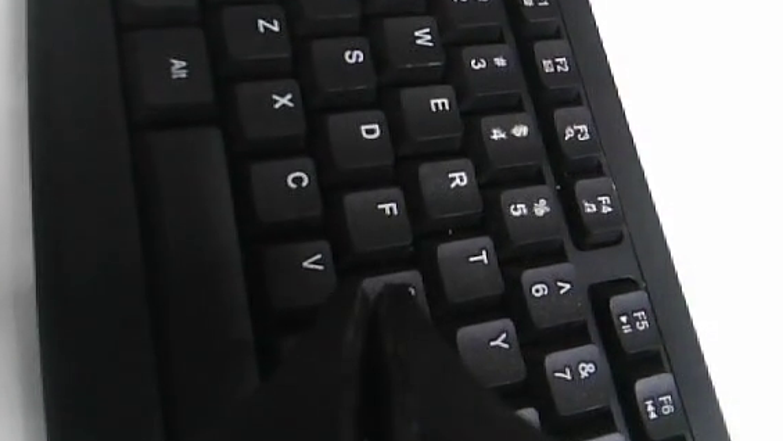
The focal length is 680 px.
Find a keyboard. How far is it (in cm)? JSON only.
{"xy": [309, 82], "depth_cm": 16.0}
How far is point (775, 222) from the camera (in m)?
0.215
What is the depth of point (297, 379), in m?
0.083
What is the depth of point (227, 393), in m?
0.135
